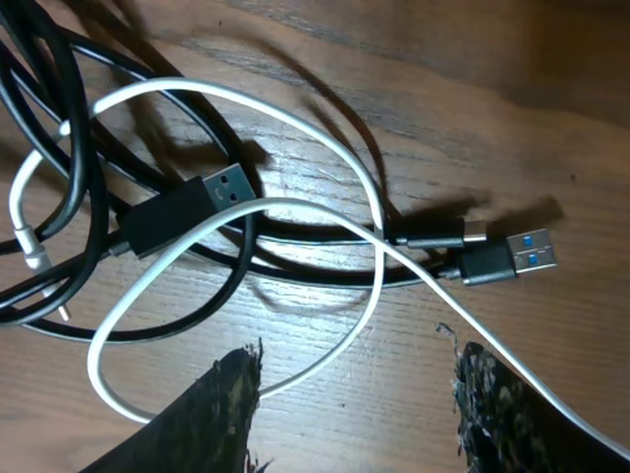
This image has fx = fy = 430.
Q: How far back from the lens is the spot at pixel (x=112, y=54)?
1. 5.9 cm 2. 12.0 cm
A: 2.
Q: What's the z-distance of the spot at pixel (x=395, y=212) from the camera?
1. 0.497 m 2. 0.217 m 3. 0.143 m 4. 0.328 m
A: 3.
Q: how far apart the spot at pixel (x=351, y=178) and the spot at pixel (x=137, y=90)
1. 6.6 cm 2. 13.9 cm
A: 1.
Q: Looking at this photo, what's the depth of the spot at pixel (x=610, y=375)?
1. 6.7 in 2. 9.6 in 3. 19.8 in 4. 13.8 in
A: 1.
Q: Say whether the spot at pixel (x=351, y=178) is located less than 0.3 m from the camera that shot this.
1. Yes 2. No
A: 1.
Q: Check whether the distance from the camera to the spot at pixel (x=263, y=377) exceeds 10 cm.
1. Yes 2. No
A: 1.
